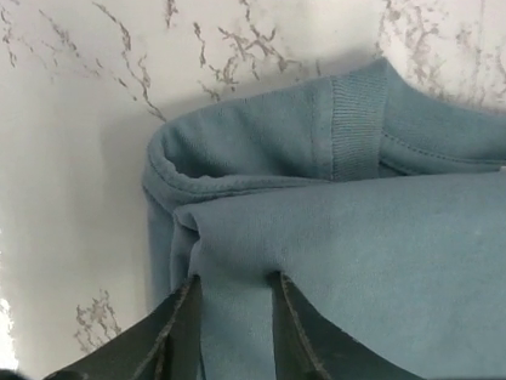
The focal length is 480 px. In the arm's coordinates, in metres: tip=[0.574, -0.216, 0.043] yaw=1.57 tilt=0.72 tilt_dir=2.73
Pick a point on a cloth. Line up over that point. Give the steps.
Cloth: at (464, 267)
Spot straight below the gripper: (229, 280)
Offset right in the image ≈ 0.097 m
Offset up in the image ≈ -0.007 m, ignoring height (the point only appears above the landing spot because of the viewpoint)
Image right, in the arm's axes = (cos(yaw), sin(yaw)) = (cos(1.57), sin(1.57)) = (0.001, 1.000)
Image up, in the arm's axes = (-sin(yaw), cos(yaw)) = (-1.000, 0.001)
Move = offset right · image right + offset up · image up = 0.097 · (0.001, 1.000) + (-0.007) · (-1.000, 0.001) = (0.007, 0.097) m
New position = tip + move = (0.574, -0.216) + (0.007, 0.097) = (0.581, -0.119) m
Distance to move = √(0.007² + 0.097²) = 0.097 m
Lined up before moving (within 0.02 m)? 0.097 ≥ 0.02, so no
